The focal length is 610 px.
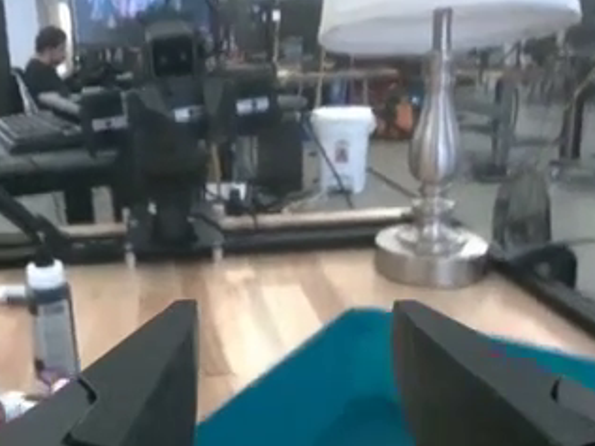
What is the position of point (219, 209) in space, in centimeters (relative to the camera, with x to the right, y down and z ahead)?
(-10.5, -1.8, 81.0)

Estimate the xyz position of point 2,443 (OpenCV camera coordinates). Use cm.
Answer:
(-2.9, 2.2, 5.8)

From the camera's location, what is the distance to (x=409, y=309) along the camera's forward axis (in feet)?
0.34

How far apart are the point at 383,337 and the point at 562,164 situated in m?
5.02

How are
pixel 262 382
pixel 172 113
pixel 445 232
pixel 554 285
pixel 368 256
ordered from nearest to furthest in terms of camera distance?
pixel 262 382 < pixel 172 113 < pixel 554 285 < pixel 445 232 < pixel 368 256

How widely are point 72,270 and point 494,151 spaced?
5180 millimetres

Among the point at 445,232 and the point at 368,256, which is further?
the point at 368,256

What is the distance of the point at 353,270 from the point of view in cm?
72.5

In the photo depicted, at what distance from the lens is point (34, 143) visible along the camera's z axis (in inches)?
44.07

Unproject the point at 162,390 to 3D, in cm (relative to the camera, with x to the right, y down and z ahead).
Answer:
(-1.7, 2.1, 7.6)

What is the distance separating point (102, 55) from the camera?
1339mm

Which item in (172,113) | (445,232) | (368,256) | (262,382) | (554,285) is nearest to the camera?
(262,382)

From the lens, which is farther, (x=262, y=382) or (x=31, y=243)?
(x=31, y=243)

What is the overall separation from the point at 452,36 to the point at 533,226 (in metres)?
2.09

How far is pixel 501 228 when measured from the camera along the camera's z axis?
2519mm

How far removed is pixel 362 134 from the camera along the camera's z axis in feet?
14.64

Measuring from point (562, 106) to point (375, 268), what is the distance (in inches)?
206.03

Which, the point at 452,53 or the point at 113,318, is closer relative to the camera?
the point at 113,318

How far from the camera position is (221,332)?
566 mm

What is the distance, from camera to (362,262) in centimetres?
75.4

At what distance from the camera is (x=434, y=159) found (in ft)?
2.25

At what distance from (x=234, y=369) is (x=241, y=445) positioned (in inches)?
6.11

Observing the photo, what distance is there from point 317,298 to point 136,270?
223mm
